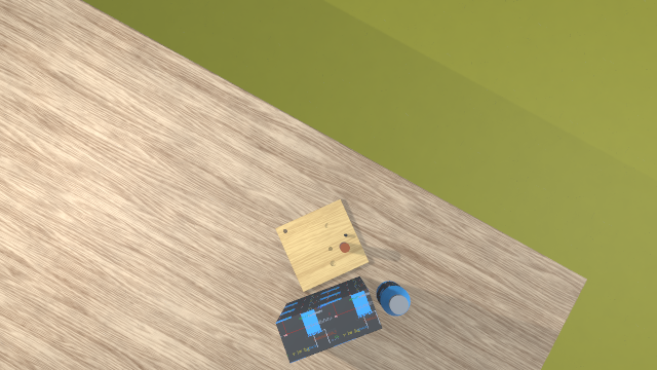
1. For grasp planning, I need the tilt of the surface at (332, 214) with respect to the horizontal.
0°
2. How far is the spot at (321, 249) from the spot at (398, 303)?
19.8 cm
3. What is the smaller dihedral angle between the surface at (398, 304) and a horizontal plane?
0°
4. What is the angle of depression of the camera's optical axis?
85°
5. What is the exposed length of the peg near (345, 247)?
6.8 cm
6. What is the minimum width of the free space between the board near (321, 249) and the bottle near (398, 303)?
4.6 cm
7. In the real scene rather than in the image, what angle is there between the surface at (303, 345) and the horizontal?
0°
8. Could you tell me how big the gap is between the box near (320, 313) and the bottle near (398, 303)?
1.5 cm
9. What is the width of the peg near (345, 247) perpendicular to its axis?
1.7 cm
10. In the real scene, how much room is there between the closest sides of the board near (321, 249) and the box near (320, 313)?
1.0 cm
